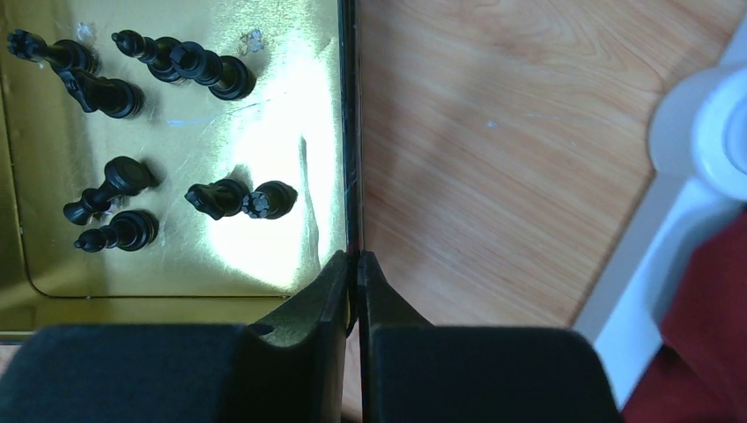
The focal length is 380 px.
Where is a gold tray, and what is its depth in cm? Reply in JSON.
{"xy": [218, 269], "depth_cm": 18.6}
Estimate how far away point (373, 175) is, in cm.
18.7
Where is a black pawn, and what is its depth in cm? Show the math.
Location: (128, 178)
Edge pixels: (63, 212), (144, 165)
Size in the image = sqrt((144 - 63)^2 + (212 - 165)^2) = 94 px
True size ≈ 4.2 cm
Depth = focal length * true size / size in the image = 380 * 4.2 / 94 = 17.0 cm
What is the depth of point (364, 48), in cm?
17.6
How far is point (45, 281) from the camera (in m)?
0.188
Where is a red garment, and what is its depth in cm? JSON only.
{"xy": [691, 389], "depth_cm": 16.5}
